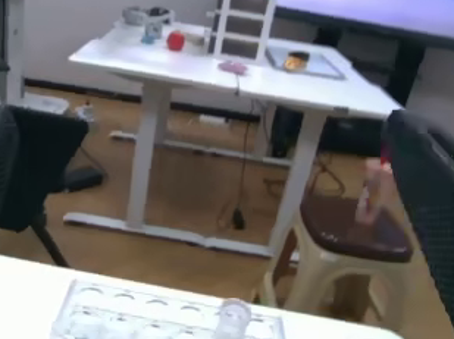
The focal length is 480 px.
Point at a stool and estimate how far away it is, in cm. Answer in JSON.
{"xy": [353, 251], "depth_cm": 127.0}
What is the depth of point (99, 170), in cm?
231.2
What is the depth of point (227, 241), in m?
1.980
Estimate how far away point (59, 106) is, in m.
2.400
